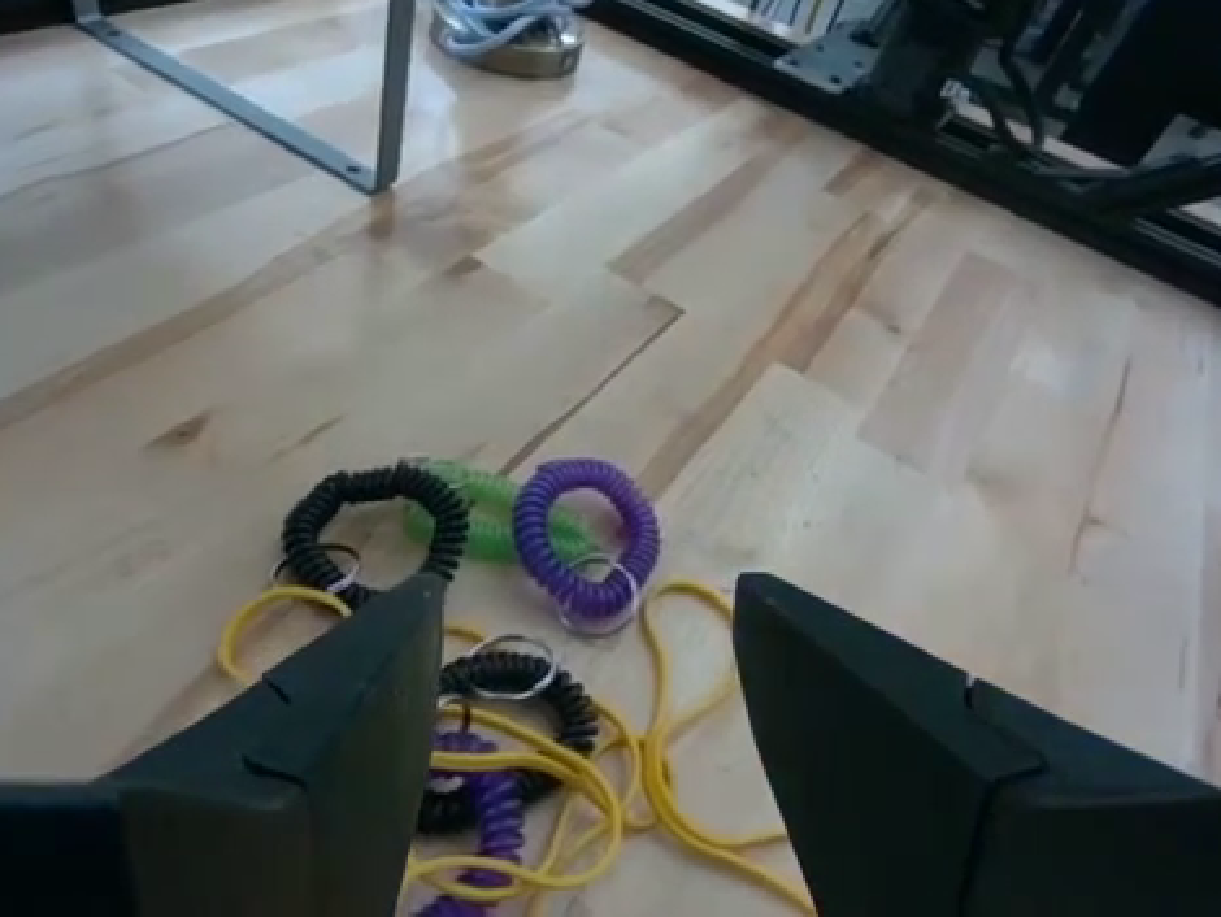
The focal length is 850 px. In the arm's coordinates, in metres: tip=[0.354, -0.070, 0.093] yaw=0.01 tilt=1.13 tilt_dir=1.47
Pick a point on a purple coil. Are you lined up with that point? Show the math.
Purple coil: pixel (596, 603)
Where the gripper would land if it went straight down: (465, 861)
Offset right in the picture: about 0.034 m
Offset up in the picture: about 0.073 m
Picture right, in the arm's axes = (cos(yaw), sin(yaw)) = (cos(0.01), sin(0.01)) = (1.000, 0.010)
Picture up, in the arm's axes = (-sin(yaw), cos(yaw)) = (-0.010, 1.000)
Move = offset right * picture right + offset up * picture up = 0.034 * (1.000, 0.010) + 0.073 * (-0.010, 1.000) = (0.033, 0.073) m
Target = tip + move = (0.354, -0.070) + (0.033, 0.073) = (0.387, 0.003) m
Distance to move = sqrt(0.033^2 + 0.073^2) = 0.080 m
Lined up (within 0.02 m)? 0.080 >= 0.02, so no
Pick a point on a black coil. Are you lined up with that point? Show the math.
Black coil: pixel (388, 484)
Where the gripper would land if it went straight down: (465, 861)
Offset right in the picture: about -0.028 m
Offset up in the picture: about 0.102 m
Picture right, in the arm's axes = (cos(yaw), sin(yaw)) = (cos(0.01), sin(0.01)) = (1.000, 0.010)
Picture up, in the arm's axes = (-sin(yaw), cos(yaw)) = (-0.010, 1.000)
Move = offset right * picture right + offset up * picture up = -0.028 * (1.000, 0.010) + 0.102 * (-0.010, 1.000) = (-0.029, 0.102) m
Target = tip + move = (0.354, -0.070) + (-0.029, 0.102) = (0.325, 0.032) m
Distance to move = sqrt((-0.029)^2 + 0.102^2) = 0.106 m
Lined up (within 0.02 m)? 0.106 >= 0.02, so no
